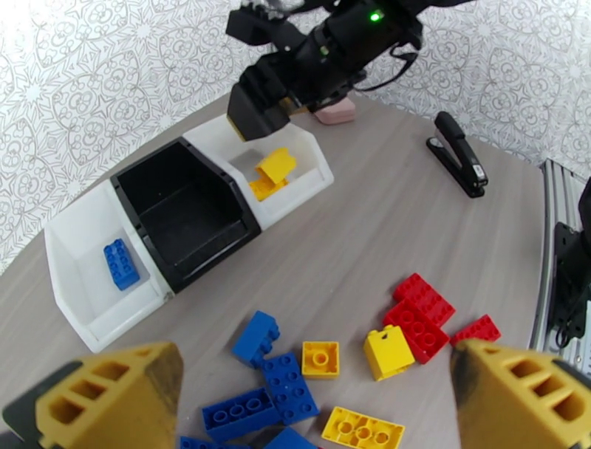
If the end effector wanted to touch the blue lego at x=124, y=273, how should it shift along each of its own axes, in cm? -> 21.9 to the left / 11.7 down / 18.2 forward
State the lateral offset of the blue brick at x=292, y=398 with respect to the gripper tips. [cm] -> 1.7 to the left
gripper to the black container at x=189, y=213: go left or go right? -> left
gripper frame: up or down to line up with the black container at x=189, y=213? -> down
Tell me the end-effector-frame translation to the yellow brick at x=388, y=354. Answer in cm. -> 6.6 to the right / 13.3 down / 9.8 forward
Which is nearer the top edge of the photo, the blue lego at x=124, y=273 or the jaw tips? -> The blue lego at x=124, y=273.
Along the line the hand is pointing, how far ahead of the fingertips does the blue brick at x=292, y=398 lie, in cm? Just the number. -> 7.0
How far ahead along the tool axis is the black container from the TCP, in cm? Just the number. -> 29.5
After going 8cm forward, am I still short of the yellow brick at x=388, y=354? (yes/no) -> Yes.
